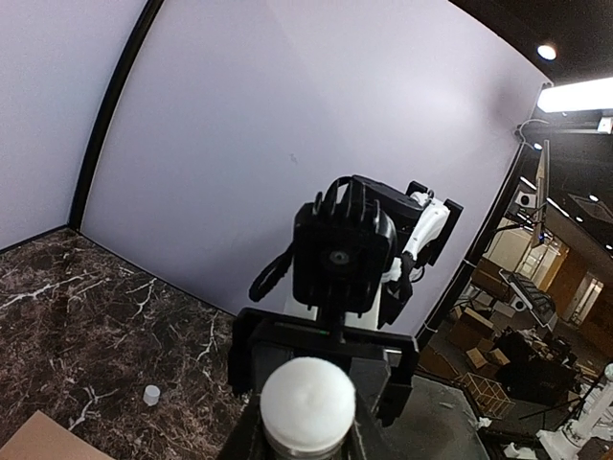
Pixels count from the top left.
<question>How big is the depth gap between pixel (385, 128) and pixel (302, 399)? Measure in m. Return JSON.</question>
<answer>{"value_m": 0.647}</answer>
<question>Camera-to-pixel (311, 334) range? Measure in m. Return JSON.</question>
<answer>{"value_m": 0.163}</answer>
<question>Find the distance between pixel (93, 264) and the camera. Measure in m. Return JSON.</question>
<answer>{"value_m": 0.655}</answer>
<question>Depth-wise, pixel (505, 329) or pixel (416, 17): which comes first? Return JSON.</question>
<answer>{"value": "pixel (416, 17)"}</answer>
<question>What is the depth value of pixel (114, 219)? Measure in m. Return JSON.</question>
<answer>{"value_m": 0.804}</answer>
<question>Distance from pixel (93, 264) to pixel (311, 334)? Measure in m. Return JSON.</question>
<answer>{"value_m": 0.687}</answer>
